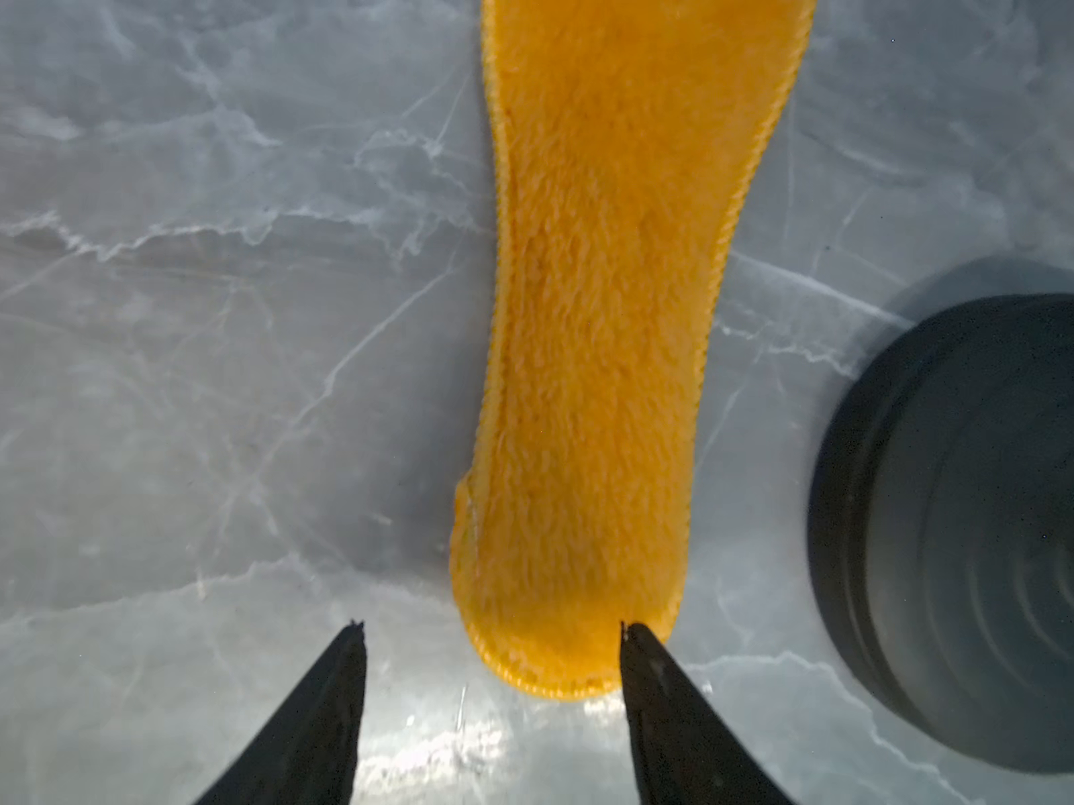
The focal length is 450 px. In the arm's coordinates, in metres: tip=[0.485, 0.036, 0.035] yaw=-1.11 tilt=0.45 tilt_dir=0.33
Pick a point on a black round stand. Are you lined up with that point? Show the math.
Black round stand: at (979, 523)
Where the gripper would land: (494, 621)
Error right in the image ~ 0.118 m
Error up in the image ~ 0.023 m
Image right, in the arm's axes = (cos(yaw), sin(yaw)) = (cos(-1.11), sin(-1.11)) = (0.445, -0.896)
Image up, in the arm's axes = (-sin(yaw), cos(yaw)) = (0.896, 0.445)
Move = error right * image right + error up * image up = 0.118 * (0.445, -0.896) + 0.023 * (0.896, 0.445) = (0.073, -0.095) m
New position = tip + move = (0.485, 0.036) + (0.073, -0.095) = (0.558, -0.059) m
Length of the move = sqrt(0.073**2 + (-0.095)**2) = 0.120 m
Lined up (within 0.02 m)? 0.120 >= 0.02, so no
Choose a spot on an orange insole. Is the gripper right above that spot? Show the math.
Orange insole: at (596, 313)
Where the gripper would land: (494, 621)
Error right in the image ~ 0.023 m
Error up in the image ~ 0.069 m
Image right, in the arm's axes = (cos(yaw), sin(yaw)) = (cos(-1.11), sin(-1.11)) = (0.445, -0.896)
Image up, in the arm's axes = (-sin(yaw), cos(yaw)) = (0.896, 0.445)
Move = error right * image right + error up * image up = 0.023 * (0.445, -0.896) + 0.069 * (0.896, 0.445) = (0.072, 0.010) m
New position = tip + move = (0.485, 0.036) + (0.072, 0.010) = (0.557, 0.046) m
Length of the move = sqrt(0.072**2 + 0.010**2) = 0.073 m
Lined up (within 0.02 m)? 0.073 >= 0.02, so no
